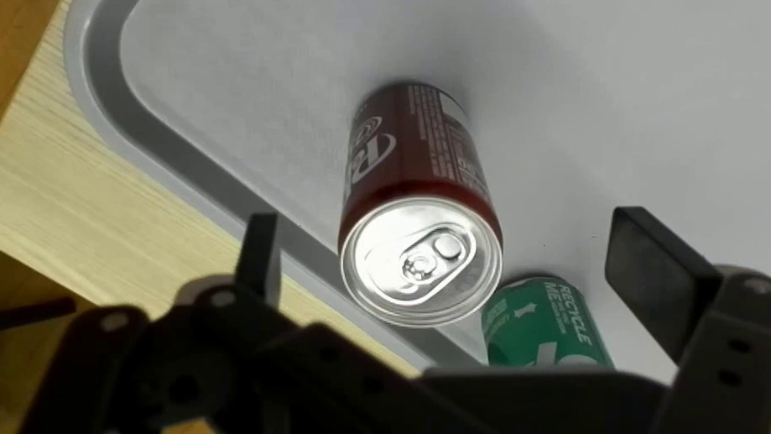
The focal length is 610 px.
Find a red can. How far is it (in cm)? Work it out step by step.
Position in the image: (421, 172)
Opposite edges: (343, 204), (492, 204)
Size in the image = 492 - 343 = 149 px
True size ≈ 5.1 cm
Distance from the camera = focal length · true size / size in the image = 610 · 5.1 / 149 = 20.9 cm
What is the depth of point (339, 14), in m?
0.28
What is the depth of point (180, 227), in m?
0.34
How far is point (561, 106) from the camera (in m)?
0.28
